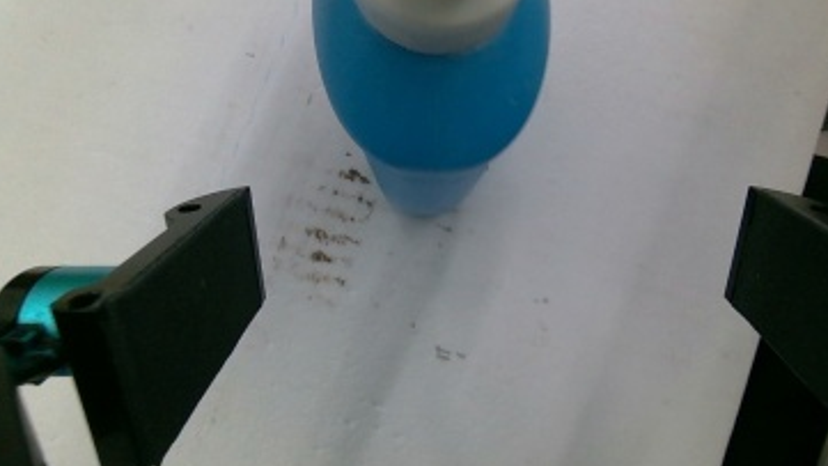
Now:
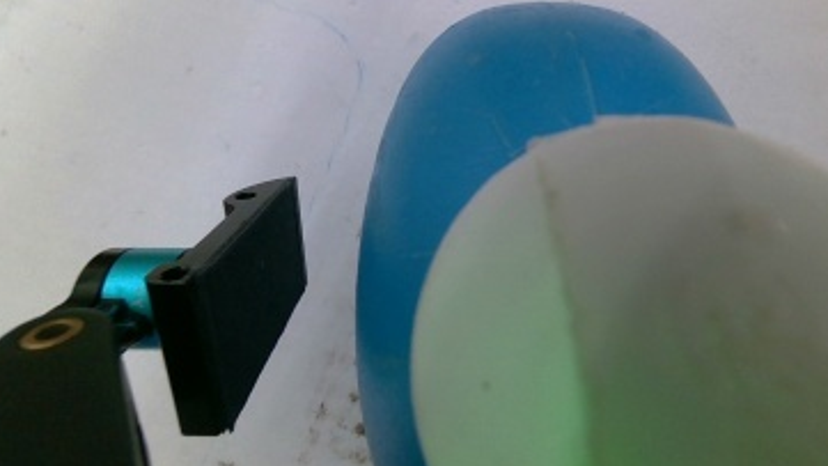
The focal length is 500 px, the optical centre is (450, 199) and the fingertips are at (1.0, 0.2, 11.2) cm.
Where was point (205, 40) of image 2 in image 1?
out of view
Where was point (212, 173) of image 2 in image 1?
[178, 50]
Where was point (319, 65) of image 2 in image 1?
out of view
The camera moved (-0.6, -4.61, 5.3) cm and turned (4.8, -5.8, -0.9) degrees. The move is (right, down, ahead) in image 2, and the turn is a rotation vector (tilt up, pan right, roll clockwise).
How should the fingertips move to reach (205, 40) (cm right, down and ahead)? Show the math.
Match in image 1: out of view, so can't triangulate
Depth by eye ≈ 23.6 cm
Right of the camera ≈ -11.7 cm
Down from the camera ≈ -7.6 cm
From the fingertips = (right, down, depth) - fingertips = (-11.7, -7.6, 23.6) - (1.0, 0.2, 11.2) = (-12.7, -7.8, 12.4) cm
Between the fingers? no
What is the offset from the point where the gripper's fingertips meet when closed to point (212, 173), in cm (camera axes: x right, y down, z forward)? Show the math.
Match in image 1: (178, 50)
Lens distortion: small
Without the rotation = (178, 50) rotated by (-4.8, 5.8, 0.9) degrees = (247, 97)
Shift in y = 97 - 173 = -76 px
Pixels from centre = 97 - 199 = -102 px
Depth = (focal length * move down - pixels from centre * move ahead) / shift = (500 * (-4.61) - (-102) * 5.3) / (-76) = (-2305 - (-540.6)) / (-76) = -1764.4 / (-76) = 23.2 cm
Right of the camera = (x - centre x) * depth / focal length = (212 - 450) * 23.2 / 500 = -11.0 cm
Down from the camera = (y - centre y) * depth / focal length = (173 - 199) * 23.2 / 500 = -1.2 cm
From the fingertips = (right, down, depth) - fingertips = (-11.0, -1.2, 23.2) - (1.0, 0.2, 11.2) = (-12.0, -1.4, 12.0) cm
Between the fingers? no
